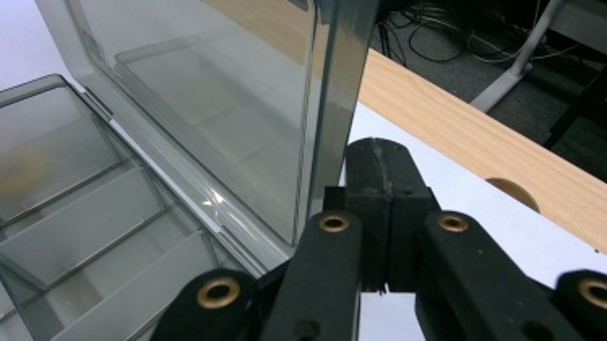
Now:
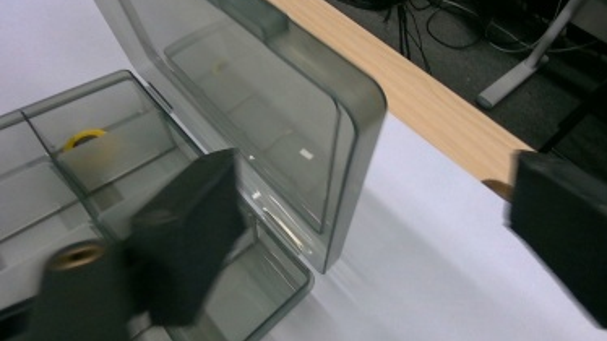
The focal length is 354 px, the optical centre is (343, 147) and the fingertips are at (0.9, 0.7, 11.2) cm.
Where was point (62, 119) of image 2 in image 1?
out of view
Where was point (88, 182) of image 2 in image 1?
[5, 211]
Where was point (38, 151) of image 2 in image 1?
out of view
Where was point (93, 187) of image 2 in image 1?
[11, 216]
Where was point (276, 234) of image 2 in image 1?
[238, 259]
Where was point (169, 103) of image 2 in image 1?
[110, 109]
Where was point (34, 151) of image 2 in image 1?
out of view
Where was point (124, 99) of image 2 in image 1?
[54, 110]
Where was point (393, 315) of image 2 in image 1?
out of view
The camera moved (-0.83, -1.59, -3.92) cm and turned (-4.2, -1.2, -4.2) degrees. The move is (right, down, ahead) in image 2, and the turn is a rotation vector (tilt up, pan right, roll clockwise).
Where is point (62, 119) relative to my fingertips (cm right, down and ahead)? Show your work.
In image 1: out of view, so can't triangulate
Depth by eye ≈ 23.2 cm
Right of the camera ≈ -18.6 cm
Down from the camera ≈ -1.8 cm
From the fingertips = (right, down, depth) − fingertips = (-18.6, -1.8, 23.2) − (0.9, 0.7, 11.2) = (-19.5, -2.5, 12.0) cm
Would closing now pinch that exact spot? no
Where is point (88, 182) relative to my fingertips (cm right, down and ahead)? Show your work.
In image 1: (5, 211)
Lens distortion: small
With the camera's turn undone = (5, 211) rotated by (4.2, 1.2, 4.2) degrees = (19, 160)
Shift in x = 19 − 88 = -69 px
Pixels from centre = 19 − 343 = -324 px
Depth = (focal length × move right − pixels from centre × move ahead) ÷ shift = (354 × (-0.83) − (-324) × (-3.92)) ÷ (-69) = (-293.82 − 1270.08) ÷ (-69) = -1563.9 ÷ (-69) = 22.7 cm
Right of the camera ≈ -16.6 cm
Down from the camera ≈ 2.3 cm
From the fingertips = (right, down, depth) − fingertips = (-16.6, 2.3, 22.7) − (0.9, 0.7, 11.2) = (-17.5, 1.6, 11.5) cm
Would closing now pinch that exact spot? no
